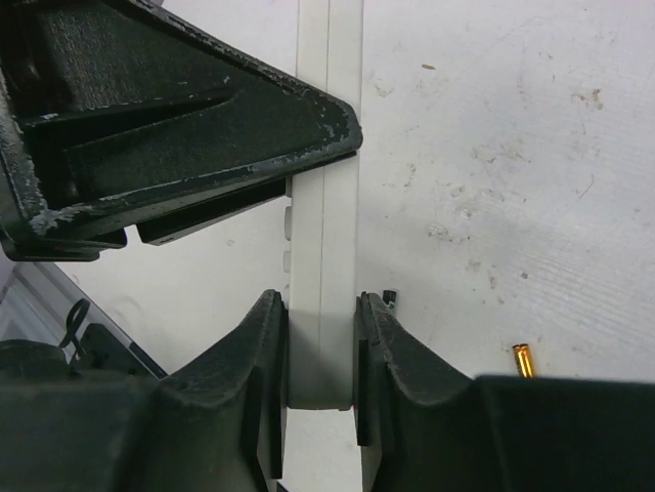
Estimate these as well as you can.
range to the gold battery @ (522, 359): 27.4 centimetres.
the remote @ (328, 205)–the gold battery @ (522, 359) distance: 21.0 centimetres.
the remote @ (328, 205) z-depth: 12.3 centimetres.
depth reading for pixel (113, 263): 49.7 centimetres.
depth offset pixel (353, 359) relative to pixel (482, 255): -18.5 centimetres.
